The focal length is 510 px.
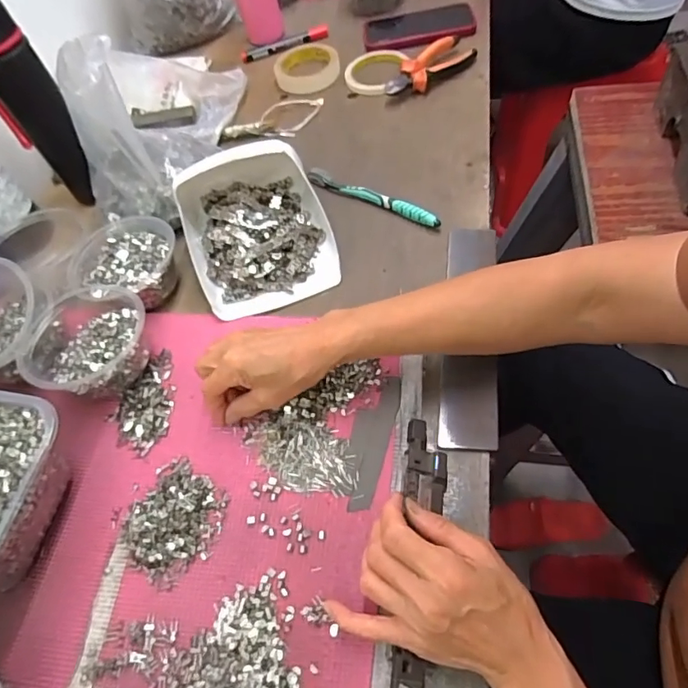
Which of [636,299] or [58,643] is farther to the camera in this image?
[58,643]

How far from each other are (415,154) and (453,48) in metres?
0.218

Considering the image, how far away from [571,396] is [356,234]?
331 millimetres

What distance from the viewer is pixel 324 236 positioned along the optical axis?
565 millimetres

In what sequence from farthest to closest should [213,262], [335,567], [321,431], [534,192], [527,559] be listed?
[527,559] → [534,192] → [213,262] → [321,431] → [335,567]

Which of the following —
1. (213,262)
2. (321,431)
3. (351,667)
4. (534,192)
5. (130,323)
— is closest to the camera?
(351,667)

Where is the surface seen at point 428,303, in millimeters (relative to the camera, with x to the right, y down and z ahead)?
(68, -33, 406)

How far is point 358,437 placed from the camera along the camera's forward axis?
0.437 m

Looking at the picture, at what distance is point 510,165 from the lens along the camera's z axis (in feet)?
4.477

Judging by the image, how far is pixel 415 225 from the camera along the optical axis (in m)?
0.569

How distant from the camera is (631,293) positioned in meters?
0.354

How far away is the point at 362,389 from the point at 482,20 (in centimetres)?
65.9

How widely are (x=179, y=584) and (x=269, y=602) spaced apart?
7.6 cm

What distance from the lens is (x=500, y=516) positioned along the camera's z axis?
39.98 inches

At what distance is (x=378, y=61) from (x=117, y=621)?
0.770 meters

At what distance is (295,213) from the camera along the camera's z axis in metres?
0.586

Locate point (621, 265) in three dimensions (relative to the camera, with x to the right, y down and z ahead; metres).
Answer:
(0.194, -0.055, 0.353)

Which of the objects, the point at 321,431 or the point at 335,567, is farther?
the point at 321,431

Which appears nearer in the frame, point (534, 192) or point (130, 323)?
point (130, 323)

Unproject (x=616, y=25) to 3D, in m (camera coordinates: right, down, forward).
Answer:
(0.523, -0.611, 0.970)

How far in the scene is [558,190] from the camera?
2.652 ft

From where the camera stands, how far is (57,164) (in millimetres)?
628

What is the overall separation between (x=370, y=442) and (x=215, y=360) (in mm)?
152
